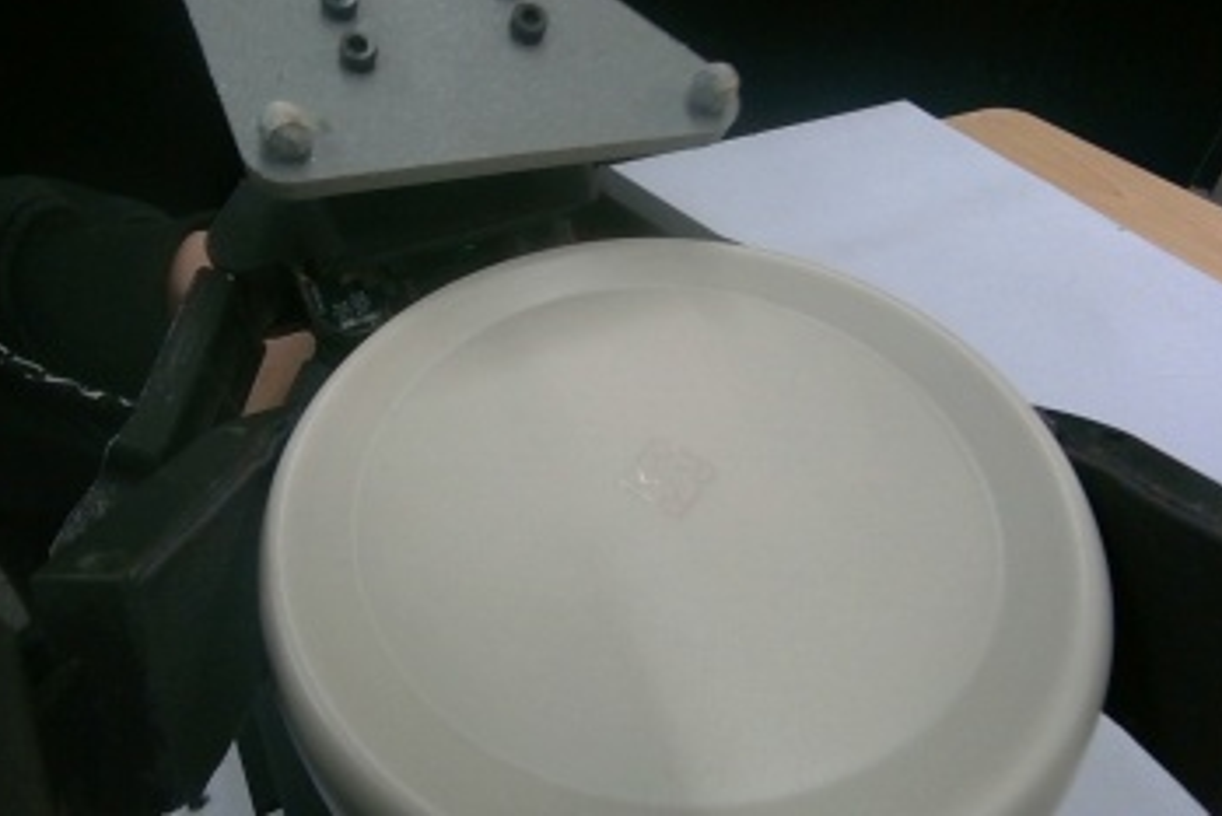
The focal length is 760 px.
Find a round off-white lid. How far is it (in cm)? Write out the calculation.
Position in the image: (684, 569)
Edge pixels: (267, 528), (1090, 528)
Size in pixels = 1090 − 267 = 823 px
True size ≈ 7.6 cm
Depth = focal length × true size / size in pixels = 760 × 7.6 / 823 = 7.0 cm
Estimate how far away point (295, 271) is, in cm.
12.7
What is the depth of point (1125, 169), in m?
0.501
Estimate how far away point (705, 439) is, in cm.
7.8
